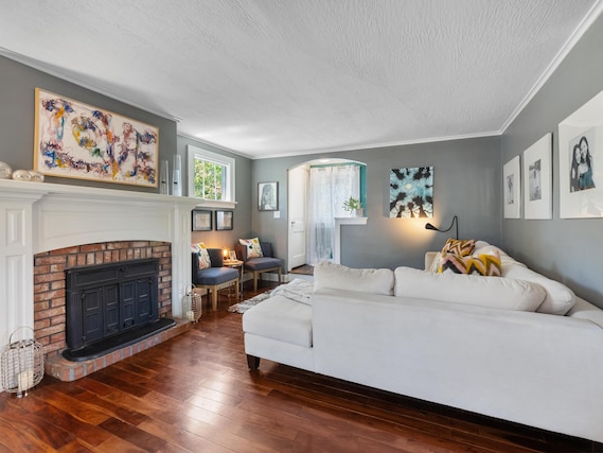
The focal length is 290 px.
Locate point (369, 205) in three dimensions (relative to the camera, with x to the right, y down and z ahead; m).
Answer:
(1.13, -0.35, 4.83)

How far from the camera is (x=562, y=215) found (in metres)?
2.08

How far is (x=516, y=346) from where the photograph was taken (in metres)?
1.44

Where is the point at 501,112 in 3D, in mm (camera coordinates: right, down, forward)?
(2282, -1292, 3306)

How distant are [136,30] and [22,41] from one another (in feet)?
2.74

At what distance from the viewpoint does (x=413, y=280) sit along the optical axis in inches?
71.3

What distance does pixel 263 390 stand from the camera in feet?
6.47

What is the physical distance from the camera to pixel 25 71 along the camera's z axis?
7.08 ft

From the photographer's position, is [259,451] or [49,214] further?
[49,214]

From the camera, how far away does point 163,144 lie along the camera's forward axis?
3.28 metres

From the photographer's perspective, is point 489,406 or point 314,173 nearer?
point 489,406

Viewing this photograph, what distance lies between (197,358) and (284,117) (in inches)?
105

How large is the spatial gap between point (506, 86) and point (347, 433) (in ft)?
10.1

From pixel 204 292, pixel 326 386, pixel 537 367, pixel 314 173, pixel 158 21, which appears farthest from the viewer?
pixel 314 173

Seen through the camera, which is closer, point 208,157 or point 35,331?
point 35,331

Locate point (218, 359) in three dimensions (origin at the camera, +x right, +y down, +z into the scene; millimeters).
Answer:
(-698, 1119, 2438)

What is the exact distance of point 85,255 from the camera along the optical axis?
247 centimetres

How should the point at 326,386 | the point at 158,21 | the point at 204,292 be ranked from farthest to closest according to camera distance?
the point at 204,292
the point at 326,386
the point at 158,21

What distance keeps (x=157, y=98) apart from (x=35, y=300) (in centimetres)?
201

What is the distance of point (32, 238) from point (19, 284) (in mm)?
335

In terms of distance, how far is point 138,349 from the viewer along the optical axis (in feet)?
8.36

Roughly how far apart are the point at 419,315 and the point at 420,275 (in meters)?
0.28

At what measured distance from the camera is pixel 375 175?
15.6 feet
